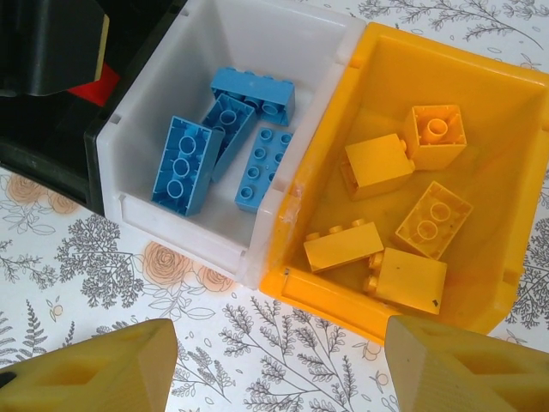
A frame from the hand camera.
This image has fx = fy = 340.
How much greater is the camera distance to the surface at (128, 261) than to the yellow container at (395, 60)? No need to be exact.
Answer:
Roughly 5cm
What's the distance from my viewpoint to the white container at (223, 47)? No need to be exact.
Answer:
Roughly 27cm
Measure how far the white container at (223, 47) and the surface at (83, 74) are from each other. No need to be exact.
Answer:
Roughly 13cm
